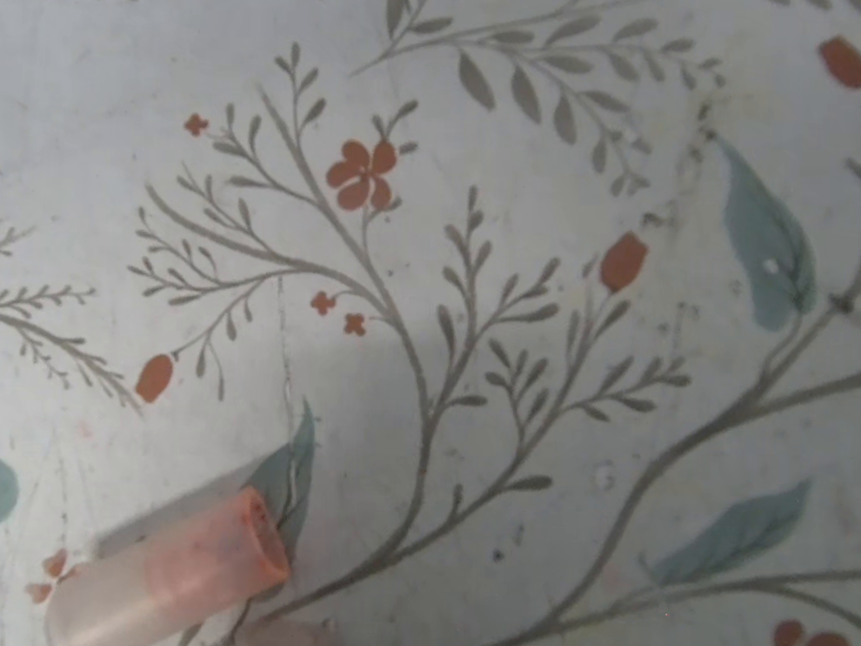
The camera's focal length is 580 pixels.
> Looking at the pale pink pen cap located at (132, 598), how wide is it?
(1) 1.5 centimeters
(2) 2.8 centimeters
(1)
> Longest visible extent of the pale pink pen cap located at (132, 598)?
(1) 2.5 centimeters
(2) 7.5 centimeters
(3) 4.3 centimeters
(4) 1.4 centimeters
(3)
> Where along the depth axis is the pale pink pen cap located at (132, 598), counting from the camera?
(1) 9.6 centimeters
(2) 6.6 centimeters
(1)
